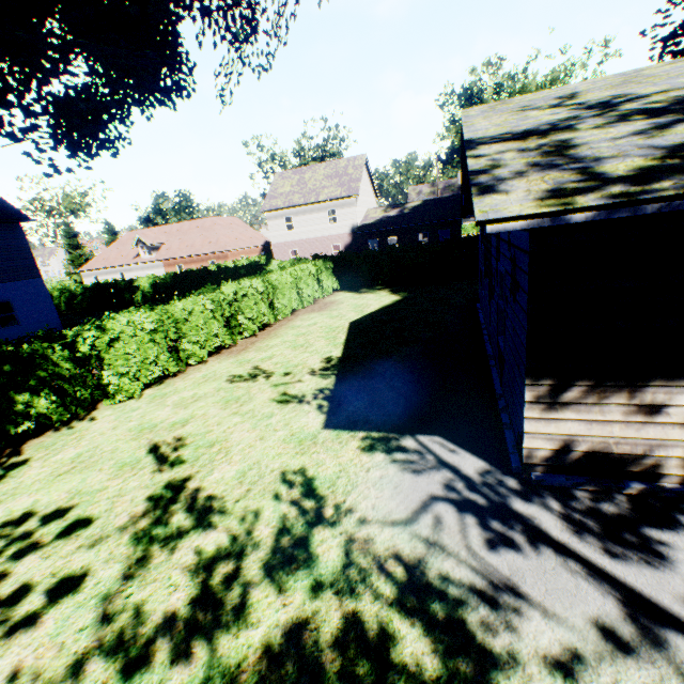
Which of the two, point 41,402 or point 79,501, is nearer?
point 79,501

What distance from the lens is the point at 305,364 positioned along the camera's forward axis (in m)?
10.4

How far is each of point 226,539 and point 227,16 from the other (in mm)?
17398

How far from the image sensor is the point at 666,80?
527 cm

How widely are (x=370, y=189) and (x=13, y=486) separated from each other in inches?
1616

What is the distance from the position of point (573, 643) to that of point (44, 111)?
1586 centimetres

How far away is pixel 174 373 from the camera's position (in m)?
11.3

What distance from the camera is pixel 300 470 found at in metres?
5.68

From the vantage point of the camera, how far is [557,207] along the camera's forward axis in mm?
2541

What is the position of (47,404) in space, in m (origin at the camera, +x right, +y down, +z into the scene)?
(-6.91, 1.47, 8.02)

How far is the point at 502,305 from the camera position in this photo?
6.49 m

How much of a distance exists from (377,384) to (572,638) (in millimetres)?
5744

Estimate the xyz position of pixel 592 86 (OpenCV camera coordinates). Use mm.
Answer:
(4717, -4818, 6438)

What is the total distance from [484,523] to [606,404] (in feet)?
6.76

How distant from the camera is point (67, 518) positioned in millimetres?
5344

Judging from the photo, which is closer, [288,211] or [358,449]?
[358,449]

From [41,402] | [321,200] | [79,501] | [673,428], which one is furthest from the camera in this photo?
[321,200]

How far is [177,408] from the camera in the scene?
340 inches

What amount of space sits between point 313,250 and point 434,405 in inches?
1283

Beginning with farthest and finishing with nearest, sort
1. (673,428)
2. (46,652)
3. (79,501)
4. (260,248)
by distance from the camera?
(260,248) → (79,501) → (673,428) → (46,652)

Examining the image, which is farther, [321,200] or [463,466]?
[321,200]

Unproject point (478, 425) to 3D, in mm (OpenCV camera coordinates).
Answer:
(2472, 1522, 6203)

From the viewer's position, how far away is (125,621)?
3.69 metres
